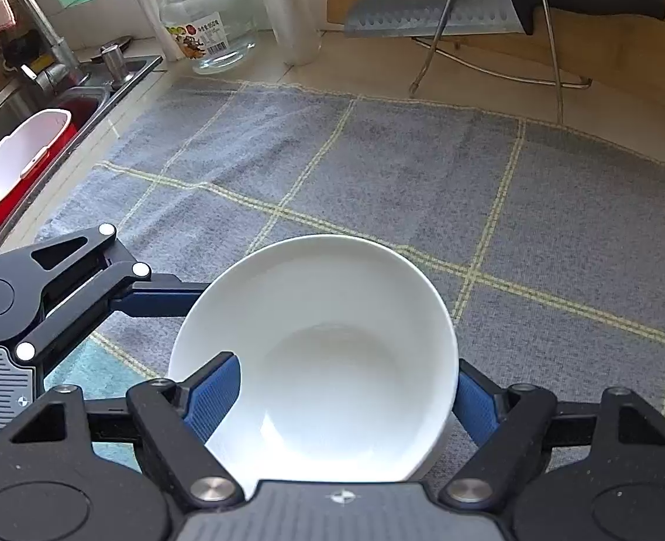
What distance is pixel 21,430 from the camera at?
Approx. 6 centimeters.
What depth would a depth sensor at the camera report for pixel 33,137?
Approx. 57 centimeters.
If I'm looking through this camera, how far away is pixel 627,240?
Approx. 25 centimeters.
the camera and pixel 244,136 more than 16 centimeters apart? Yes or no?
Yes.
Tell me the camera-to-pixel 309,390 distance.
Approx. 15 centimeters.
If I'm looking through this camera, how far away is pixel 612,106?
Approx. 32 centimeters.
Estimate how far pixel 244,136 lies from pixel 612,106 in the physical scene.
Approx. 35 centimeters.
